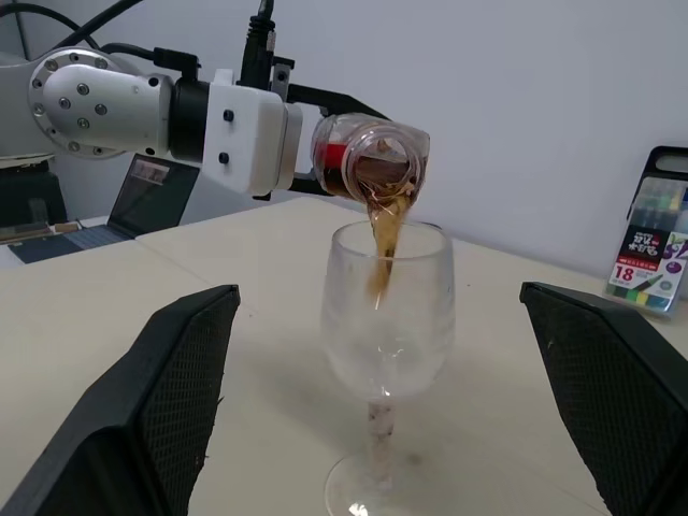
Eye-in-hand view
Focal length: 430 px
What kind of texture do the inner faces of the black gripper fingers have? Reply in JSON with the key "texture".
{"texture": "fine mesh-like grid"}

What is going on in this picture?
A robot arm is tipping a clear container to pour a brown liquid into a stemmed glass on a pale table, seen from between the black fingers of another gripper.

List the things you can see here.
There is a robot arm, a clear container of brown liquid, a stemmed glass, a laptop, a pack marked 18, a pale table and two black gripper fingers.

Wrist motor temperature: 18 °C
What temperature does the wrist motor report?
18 °C

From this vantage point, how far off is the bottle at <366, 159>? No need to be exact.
21 cm.

